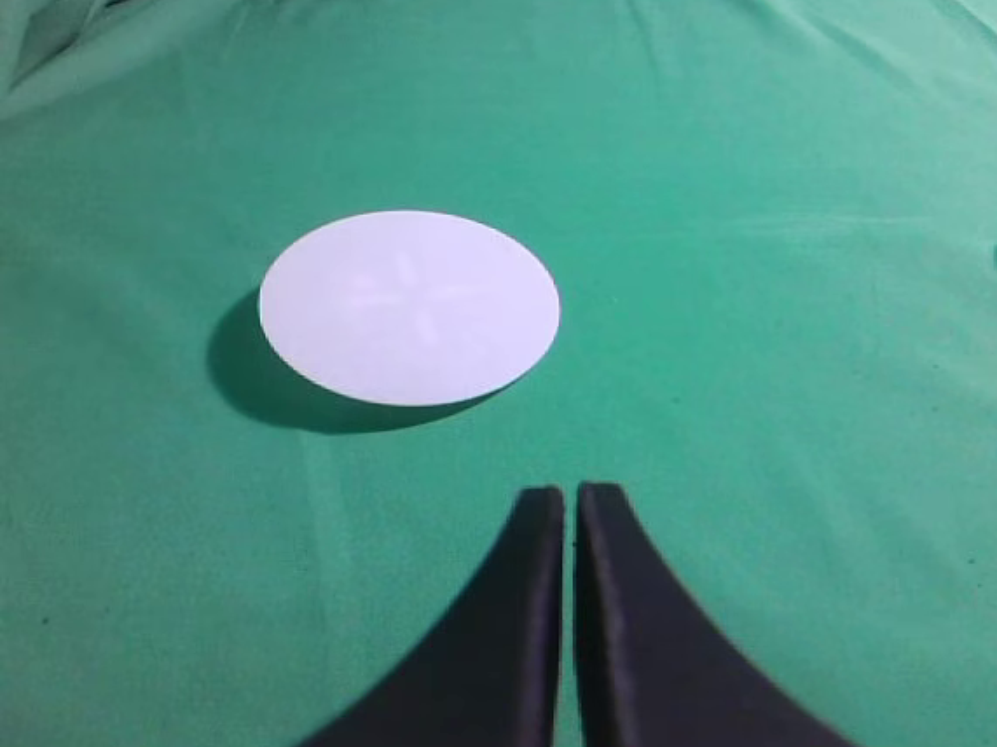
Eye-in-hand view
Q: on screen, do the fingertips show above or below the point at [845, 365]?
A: Below.
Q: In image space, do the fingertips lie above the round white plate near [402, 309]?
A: No.
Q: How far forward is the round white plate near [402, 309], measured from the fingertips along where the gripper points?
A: 21.5cm.
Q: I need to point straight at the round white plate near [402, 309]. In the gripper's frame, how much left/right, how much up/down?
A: 6.5cm left and 4.2cm down.
